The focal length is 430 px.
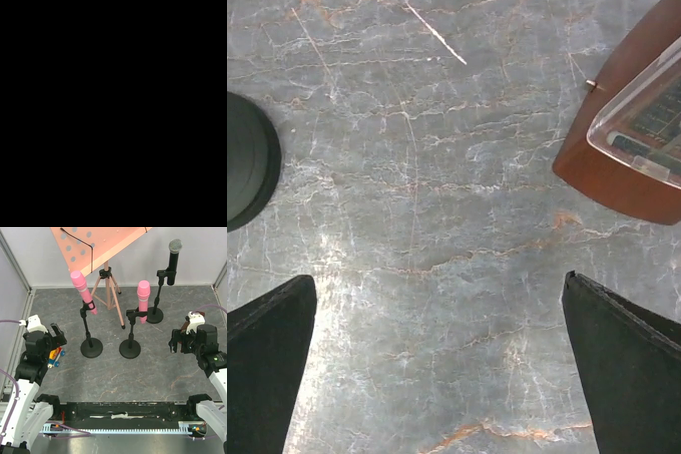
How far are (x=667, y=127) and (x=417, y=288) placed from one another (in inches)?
7.26

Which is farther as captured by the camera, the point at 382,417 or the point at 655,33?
the point at 382,417

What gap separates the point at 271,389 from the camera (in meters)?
0.108

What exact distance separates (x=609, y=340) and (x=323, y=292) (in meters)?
0.244

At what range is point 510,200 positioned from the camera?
0.307m

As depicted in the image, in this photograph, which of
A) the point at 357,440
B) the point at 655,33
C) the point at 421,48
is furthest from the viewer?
the point at 421,48

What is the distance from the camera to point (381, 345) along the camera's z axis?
0.305 m

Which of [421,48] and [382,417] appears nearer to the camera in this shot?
[382,417]

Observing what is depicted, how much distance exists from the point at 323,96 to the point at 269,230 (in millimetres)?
109

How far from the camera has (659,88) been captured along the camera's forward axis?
0.634 ft

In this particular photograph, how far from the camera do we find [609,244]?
0.985 ft

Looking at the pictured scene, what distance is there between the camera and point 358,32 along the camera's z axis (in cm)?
32.6

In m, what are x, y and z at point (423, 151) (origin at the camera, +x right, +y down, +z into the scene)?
(-0.022, -0.054, 0.315)

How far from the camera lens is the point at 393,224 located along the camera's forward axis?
1.023 ft

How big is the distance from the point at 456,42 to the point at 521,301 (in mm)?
194

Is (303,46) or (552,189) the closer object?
(552,189)

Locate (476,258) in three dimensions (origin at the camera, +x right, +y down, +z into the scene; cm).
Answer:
(1.6, 2.2, 30.6)

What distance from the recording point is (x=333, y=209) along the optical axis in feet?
1.037

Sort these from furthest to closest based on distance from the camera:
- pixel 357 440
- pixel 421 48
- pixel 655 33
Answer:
pixel 421 48 → pixel 357 440 → pixel 655 33

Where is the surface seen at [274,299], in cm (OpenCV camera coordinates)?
(-4.8, 1.9, 11.3)

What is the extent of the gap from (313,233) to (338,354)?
0.090 m

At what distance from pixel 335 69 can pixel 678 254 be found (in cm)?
28.0

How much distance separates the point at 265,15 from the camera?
333 mm
